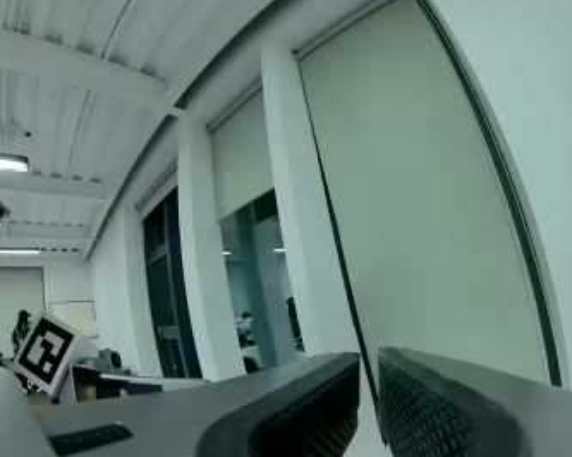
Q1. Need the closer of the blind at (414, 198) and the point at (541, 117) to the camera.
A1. The point at (541, 117).

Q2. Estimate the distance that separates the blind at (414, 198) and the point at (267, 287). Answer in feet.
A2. 4.0 ft.

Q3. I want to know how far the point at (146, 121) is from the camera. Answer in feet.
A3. 6.8 ft.

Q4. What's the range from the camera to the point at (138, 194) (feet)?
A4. 10.0 ft.

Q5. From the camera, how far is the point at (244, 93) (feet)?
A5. 5.6 ft.

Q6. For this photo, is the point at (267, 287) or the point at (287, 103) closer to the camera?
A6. The point at (287, 103).

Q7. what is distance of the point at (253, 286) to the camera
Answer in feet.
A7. 6.2 ft.

